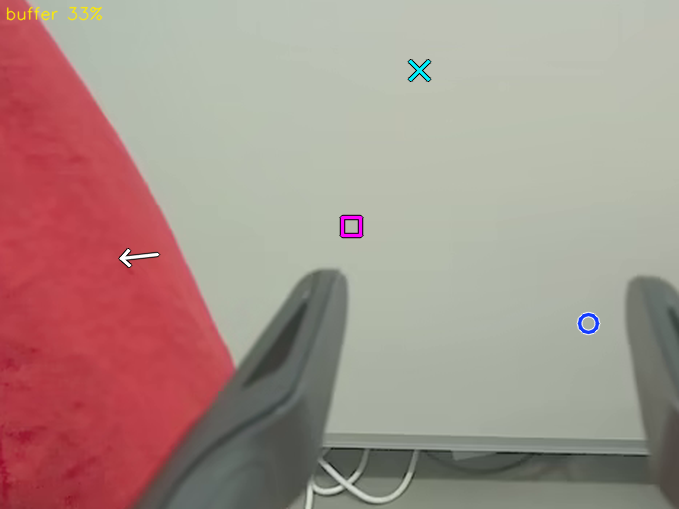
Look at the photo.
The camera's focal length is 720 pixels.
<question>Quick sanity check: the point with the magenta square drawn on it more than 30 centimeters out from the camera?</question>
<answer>yes</answer>
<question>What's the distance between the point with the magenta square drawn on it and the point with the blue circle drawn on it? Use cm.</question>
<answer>26.4</answer>
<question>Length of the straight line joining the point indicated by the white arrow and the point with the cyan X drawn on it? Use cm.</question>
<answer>51.7</answer>
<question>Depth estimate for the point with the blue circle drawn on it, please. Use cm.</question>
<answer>70.7</answer>
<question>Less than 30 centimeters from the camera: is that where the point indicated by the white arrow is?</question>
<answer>yes</answer>
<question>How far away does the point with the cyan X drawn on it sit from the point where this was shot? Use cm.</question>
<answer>65.0</answer>
